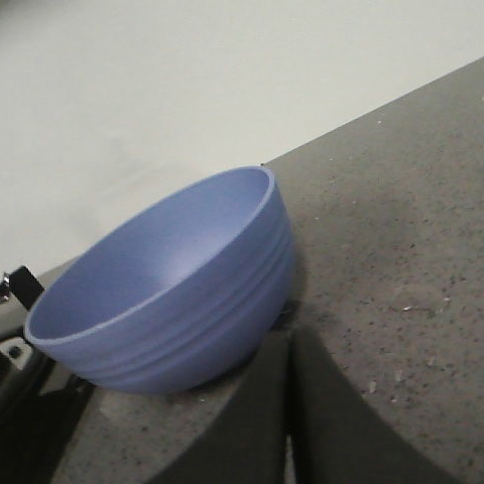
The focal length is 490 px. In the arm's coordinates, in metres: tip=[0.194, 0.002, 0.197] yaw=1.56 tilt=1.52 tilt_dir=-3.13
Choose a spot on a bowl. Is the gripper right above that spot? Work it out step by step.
Bowl: pixel (168, 296)
Where the gripper would land: below the image
Offset right in the image ≈ -0.056 m
Offset up in the image ≈ 0.078 m
Image right, in the arm's axes = (cos(yaw), sin(yaw)) = (cos(1.56), sin(1.56)) = (0.011, 1.000)
Image up, in the arm's axes = (-sin(yaw), cos(yaw)) = (-1.000, 0.011)
Move = offset right * image right + offset up * image up = -0.056 * (0.011, 1.000) + 0.078 * (-1.000, 0.011) = (-0.079, -0.055) m
New position = tip + move = (0.194, 0.002) + (-0.079, -0.055) = (0.115, -0.053) m
Length of the move = sqrt((-0.079)^2 + (-0.055)^2) = 0.096 m
Lined up (within 0.02 m)? 0.096 >= 0.02, so no
